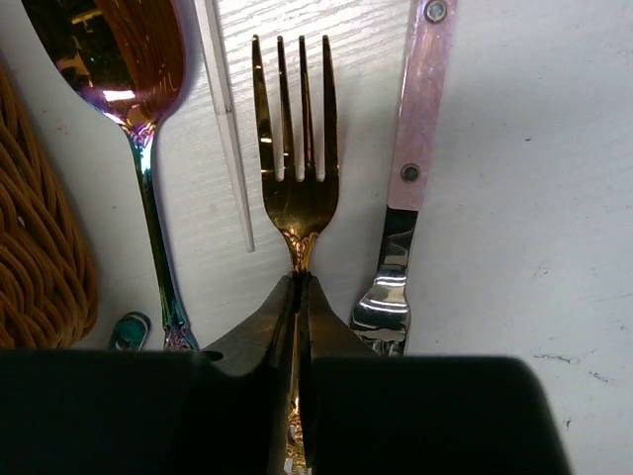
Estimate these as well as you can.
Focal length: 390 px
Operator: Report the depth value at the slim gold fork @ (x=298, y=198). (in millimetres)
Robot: The depth is 127 mm.
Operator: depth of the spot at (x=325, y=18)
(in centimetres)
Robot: 11.9 cm, roughly.
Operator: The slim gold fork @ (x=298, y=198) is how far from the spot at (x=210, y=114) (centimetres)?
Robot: Around 4.2 cm, point to point.
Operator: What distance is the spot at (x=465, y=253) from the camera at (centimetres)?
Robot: I'd estimate 14.5 cm.
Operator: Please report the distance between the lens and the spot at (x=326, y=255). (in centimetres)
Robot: The depth is 14.7 cm.
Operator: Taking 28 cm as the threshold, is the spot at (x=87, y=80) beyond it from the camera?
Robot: no
